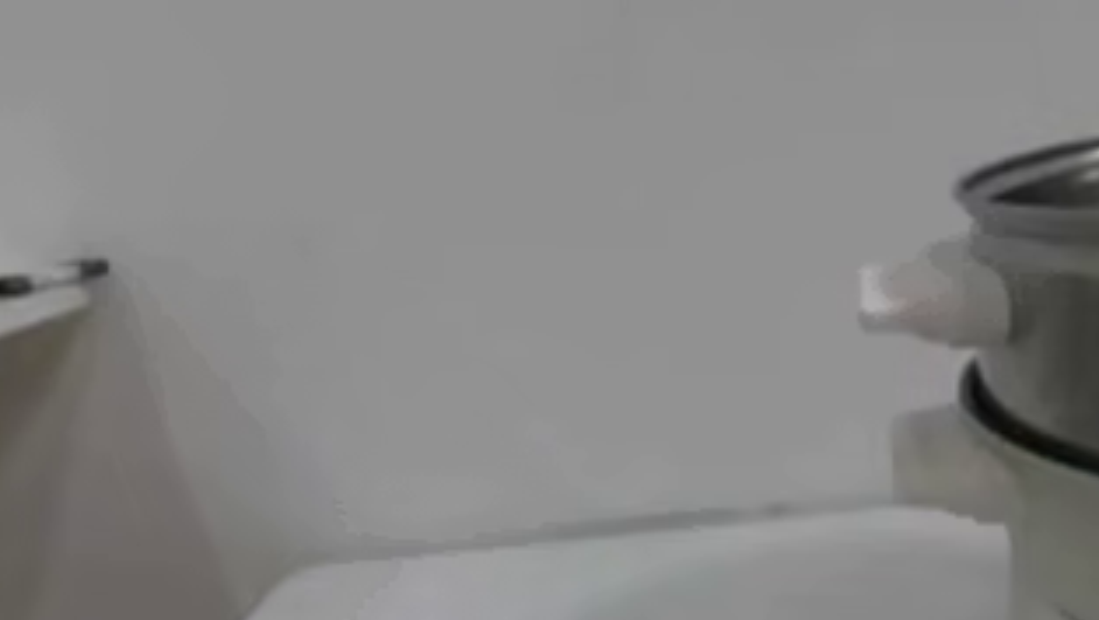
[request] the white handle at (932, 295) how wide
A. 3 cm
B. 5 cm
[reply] B. 5 cm
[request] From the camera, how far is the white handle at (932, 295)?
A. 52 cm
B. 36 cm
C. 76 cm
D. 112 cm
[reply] B. 36 cm
